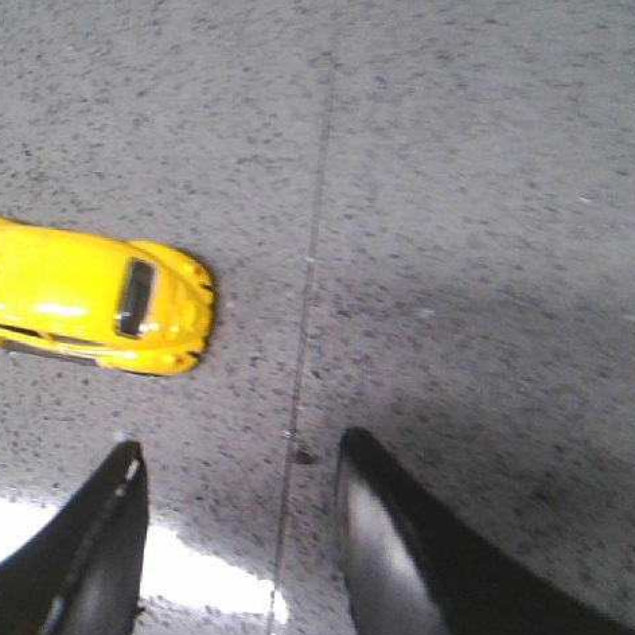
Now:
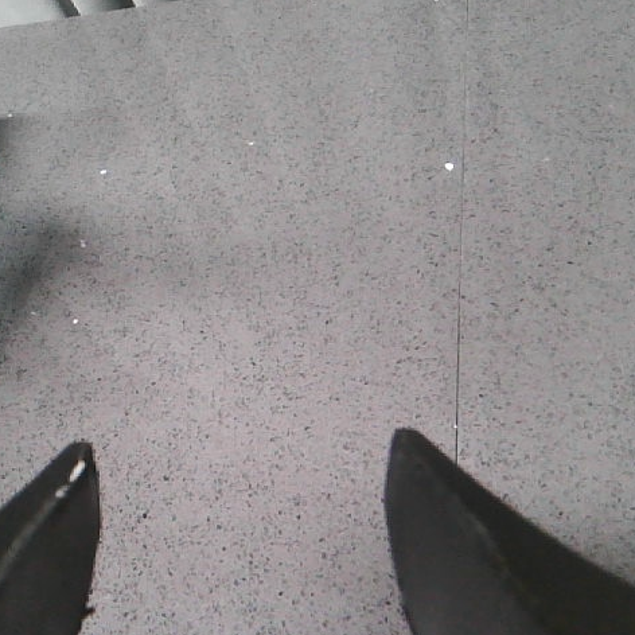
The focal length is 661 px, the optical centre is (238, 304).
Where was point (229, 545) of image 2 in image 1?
out of view
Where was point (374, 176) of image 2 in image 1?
out of view
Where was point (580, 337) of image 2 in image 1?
[493, 135]
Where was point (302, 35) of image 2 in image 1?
out of view
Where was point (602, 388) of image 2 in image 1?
[510, 211]
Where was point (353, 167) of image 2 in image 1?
out of view
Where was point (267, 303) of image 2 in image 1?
[54, 57]
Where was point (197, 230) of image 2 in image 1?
out of view
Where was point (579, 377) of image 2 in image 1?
[482, 194]
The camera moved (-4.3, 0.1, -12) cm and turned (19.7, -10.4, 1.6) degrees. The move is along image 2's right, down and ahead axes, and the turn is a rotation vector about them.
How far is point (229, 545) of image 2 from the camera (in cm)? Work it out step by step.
Same point in image 1: out of view, so can't triangulate
Depth ≈ 35.0 cm
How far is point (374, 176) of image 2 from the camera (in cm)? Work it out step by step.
Same point in image 1: out of view, so can't triangulate
Depth ≈ 45.7 cm
